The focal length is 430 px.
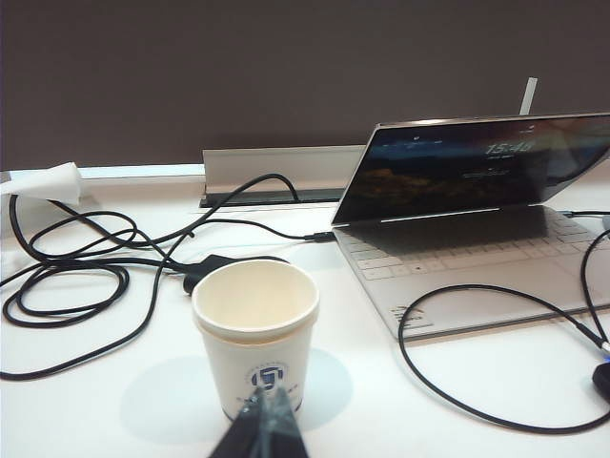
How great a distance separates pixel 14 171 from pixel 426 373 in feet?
2.211

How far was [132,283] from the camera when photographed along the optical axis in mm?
429

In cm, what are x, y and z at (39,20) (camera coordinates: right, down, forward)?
(-36.8, -28.2, 58.1)

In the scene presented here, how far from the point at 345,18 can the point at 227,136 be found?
0.804 ft

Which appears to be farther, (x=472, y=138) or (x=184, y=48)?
(x=184, y=48)

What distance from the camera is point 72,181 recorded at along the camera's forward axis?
517 millimetres

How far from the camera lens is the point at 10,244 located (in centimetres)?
49.6

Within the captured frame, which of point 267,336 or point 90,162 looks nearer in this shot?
point 267,336

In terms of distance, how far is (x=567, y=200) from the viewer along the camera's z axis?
61.4cm

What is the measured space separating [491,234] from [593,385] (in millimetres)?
221

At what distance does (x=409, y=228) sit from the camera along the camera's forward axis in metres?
0.519

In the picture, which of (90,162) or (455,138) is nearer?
(455,138)

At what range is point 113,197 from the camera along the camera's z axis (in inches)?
24.60

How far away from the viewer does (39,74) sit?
61.2cm

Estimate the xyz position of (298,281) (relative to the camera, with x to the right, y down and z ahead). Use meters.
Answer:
(-0.009, 0.032, 0.273)

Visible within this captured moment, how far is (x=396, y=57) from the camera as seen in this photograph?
2.132 feet

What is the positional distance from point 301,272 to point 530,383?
189 millimetres

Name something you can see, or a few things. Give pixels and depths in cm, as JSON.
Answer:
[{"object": "paper cup", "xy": [258, 333], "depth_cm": 22.3}]
